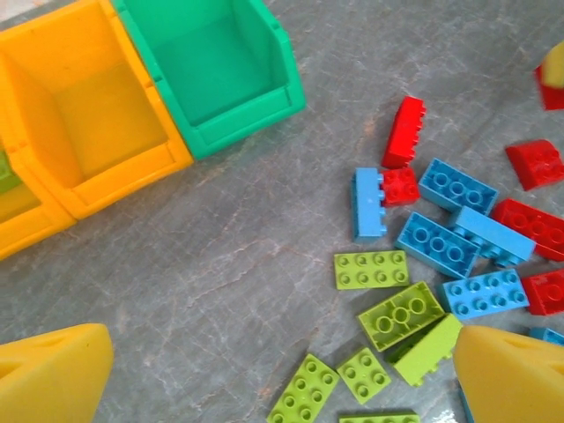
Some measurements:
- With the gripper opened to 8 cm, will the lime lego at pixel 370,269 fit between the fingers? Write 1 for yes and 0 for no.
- 1
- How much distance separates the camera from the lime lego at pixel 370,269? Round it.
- 31 cm
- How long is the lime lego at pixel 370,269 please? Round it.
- 7 cm
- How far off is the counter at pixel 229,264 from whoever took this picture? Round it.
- 33 cm
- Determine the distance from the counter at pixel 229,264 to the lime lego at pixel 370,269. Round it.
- 13 cm
